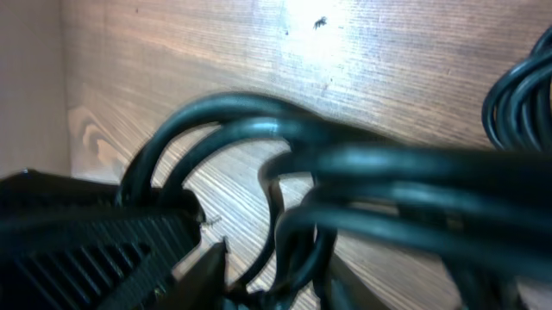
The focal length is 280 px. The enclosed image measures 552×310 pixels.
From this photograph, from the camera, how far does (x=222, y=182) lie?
1.130 feet

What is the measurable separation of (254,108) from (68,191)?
7.8cm

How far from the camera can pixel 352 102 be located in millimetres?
223

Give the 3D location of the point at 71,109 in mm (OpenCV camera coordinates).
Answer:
(-505, -112, 693)

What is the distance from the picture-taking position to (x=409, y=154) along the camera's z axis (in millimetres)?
60

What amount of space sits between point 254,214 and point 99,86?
450 millimetres

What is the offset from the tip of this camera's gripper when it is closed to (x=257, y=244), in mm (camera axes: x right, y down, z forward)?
(-18, 69, 225)

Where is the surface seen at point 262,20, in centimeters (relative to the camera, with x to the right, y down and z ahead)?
(-1.0, -13.0, 27.0)

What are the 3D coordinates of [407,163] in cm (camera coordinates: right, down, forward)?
(2.9, 0.2, 6.0)

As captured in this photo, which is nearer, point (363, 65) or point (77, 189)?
point (77, 189)

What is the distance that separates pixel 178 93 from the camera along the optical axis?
37.8 cm

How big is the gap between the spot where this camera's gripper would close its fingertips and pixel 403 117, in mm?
154

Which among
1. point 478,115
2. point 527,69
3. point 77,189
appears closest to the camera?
point 77,189

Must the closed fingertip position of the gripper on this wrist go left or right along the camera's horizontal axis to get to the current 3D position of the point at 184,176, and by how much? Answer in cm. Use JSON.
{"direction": "left", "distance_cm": 3.0}

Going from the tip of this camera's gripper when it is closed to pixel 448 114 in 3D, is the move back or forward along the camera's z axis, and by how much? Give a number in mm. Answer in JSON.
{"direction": "forward", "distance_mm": 87}

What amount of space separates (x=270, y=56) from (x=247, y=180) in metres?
0.14

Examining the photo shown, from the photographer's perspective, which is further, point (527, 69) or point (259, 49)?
point (259, 49)

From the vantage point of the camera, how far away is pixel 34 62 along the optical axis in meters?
0.64

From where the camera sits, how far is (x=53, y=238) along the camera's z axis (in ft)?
0.26

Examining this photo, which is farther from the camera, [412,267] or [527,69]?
[412,267]

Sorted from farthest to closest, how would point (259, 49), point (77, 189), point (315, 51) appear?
point (259, 49), point (315, 51), point (77, 189)

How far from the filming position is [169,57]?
38.1cm

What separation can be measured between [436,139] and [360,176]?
6.08 inches

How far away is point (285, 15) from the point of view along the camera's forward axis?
0.827 feet

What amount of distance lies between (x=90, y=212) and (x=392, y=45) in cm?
20.5

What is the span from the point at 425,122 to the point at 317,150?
0.507ft

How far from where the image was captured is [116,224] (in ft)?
0.27
